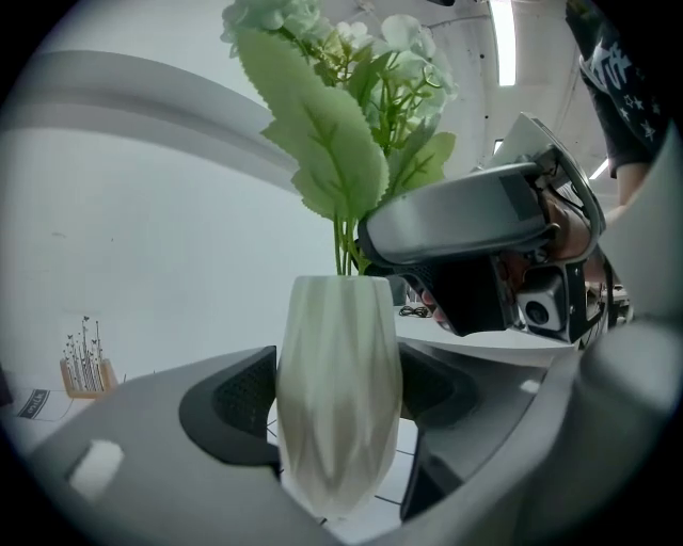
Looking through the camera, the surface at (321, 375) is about 0.062 meters away.
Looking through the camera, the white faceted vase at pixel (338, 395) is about 0.059 meters away.
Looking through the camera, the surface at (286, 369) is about 0.067 meters away.
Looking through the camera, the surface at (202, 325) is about 0.360 meters away.
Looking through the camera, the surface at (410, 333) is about 0.642 meters away.
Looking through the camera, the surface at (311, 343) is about 0.064 meters away.
